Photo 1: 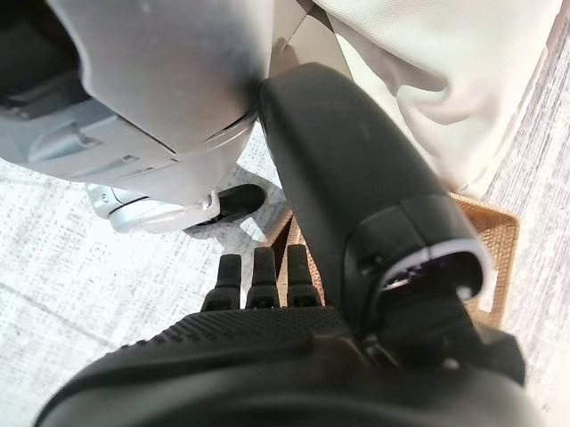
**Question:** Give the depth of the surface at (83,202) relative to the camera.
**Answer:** 848 mm

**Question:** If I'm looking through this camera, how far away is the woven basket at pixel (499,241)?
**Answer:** 655 mm

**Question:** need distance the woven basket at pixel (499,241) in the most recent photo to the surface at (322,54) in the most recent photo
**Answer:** 538 mm

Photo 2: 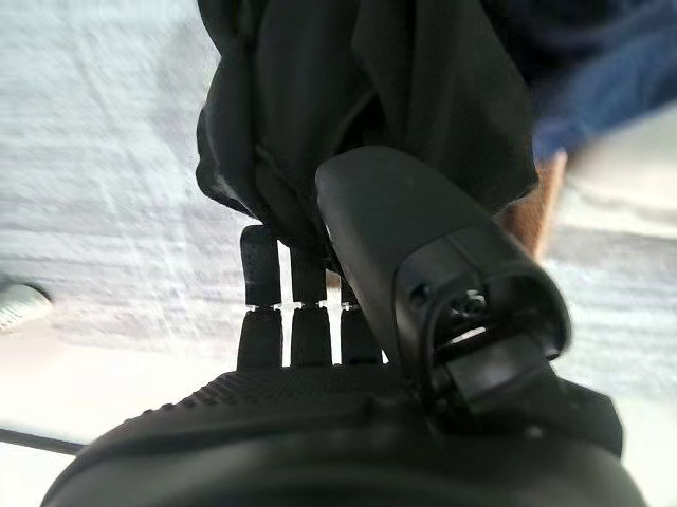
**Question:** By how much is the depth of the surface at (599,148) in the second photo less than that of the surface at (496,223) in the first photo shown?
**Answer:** 235 mm

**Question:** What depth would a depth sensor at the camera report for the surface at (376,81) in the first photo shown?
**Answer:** 530 mm

